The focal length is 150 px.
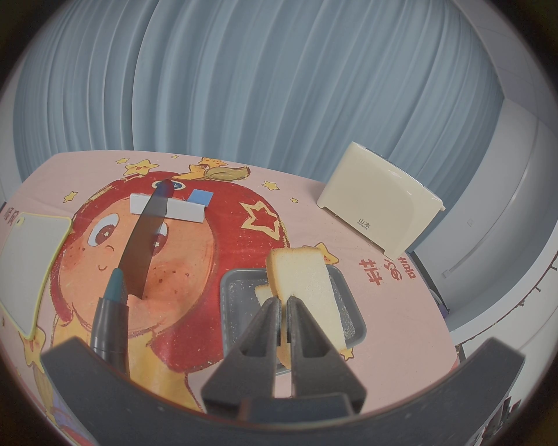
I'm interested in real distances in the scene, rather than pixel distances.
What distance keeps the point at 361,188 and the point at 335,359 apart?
0.29m

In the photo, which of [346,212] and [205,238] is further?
[346,212]

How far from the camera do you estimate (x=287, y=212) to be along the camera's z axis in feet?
0.97

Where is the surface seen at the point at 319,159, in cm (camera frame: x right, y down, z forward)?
(25.7, -40.7, 90.8)

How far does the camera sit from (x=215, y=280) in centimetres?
15.4

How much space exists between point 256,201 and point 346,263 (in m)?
0.20

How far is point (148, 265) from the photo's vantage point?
0.437 feet

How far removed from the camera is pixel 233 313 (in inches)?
5.02

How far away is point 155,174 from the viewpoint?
0.842 feet

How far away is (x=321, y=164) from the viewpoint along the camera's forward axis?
920 millimetres

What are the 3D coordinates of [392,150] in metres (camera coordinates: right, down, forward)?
(0.793, -0.506, 0.845)

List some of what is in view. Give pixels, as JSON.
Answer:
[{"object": "pale square bread slice", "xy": [263, 292]}, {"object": "teal-handled dark-bladed knife", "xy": [136, 249]}]

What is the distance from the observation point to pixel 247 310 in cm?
13.4

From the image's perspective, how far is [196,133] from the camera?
0.70 m

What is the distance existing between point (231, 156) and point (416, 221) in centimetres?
87.4

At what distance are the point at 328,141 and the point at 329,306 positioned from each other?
958 mm

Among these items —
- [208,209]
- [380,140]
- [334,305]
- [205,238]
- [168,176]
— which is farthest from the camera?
[380,140]

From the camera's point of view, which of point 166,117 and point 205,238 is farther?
point 166,117
